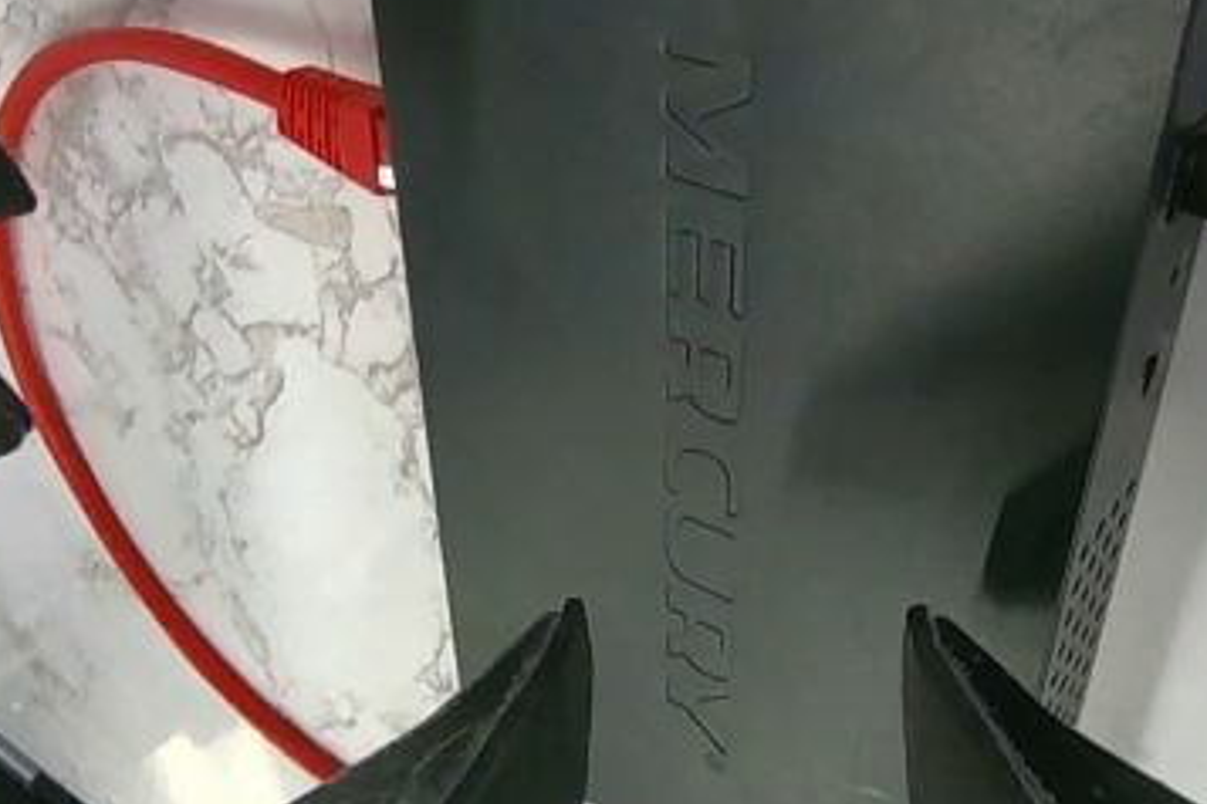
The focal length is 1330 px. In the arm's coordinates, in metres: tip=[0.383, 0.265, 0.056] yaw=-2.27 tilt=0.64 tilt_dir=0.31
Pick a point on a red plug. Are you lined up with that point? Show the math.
Red plug: pixel (333, 113)
Going straight down, the gripper lands at: (832, 555)
Gap right in the picture ≈ -0.089 m
Gap up in the picture ≈ 0.040 m
Picture right, in the arm's axes = (cos(yaw), sin(yaw)) = (cos(-2.27), sin(-2.27)) = (-0.644, -0.765)
Picture up, in the arm's axes = (-sin(yaw), cos(yaw)) = (0.765, -0.644)
Move = gap right × picture right + gap up × picture up = -0.089 × (-0.644, -0.765) + 0.040 × (0.765, -0.644) = (0.088, 0.042) m
Goal = tip + move = (0.383, 0.265) + (0.088, 0.042) = (0.471, 0.307) m
Distance to move = √(0.088² + 0.042²) = 0.098 m
Lined up (within 0.02 m)? 0.098 ≥ 0.02, so no
